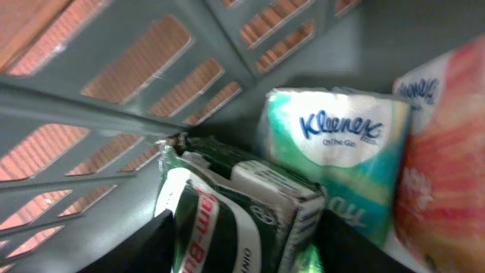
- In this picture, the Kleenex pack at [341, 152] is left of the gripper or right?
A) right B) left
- A
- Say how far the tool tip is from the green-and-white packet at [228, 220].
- 2.6 centimeters
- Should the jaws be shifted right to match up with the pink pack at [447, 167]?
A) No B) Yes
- B
